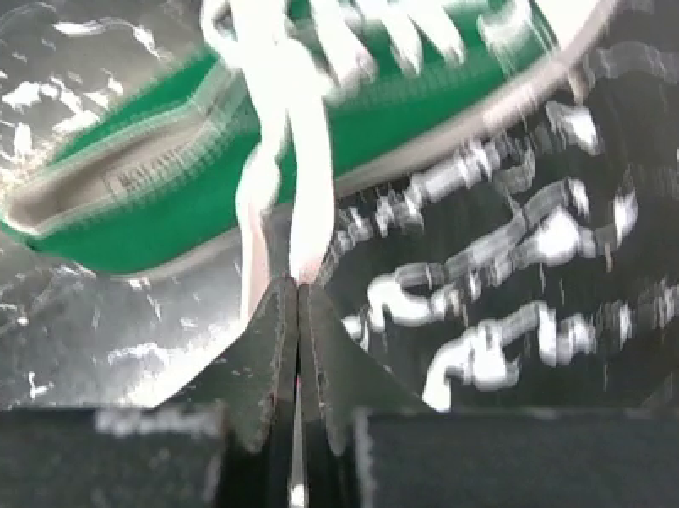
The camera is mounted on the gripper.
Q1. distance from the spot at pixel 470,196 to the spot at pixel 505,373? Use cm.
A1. ~7.7 centimeters

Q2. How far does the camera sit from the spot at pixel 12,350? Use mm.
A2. ~285 millimeters

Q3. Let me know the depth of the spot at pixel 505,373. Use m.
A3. ~0.288 meters

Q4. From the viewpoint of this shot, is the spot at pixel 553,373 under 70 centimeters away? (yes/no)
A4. yes

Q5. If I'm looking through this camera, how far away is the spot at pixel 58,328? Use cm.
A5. ~28.5 centimeters

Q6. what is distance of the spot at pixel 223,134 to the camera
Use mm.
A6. ~229 millimeters

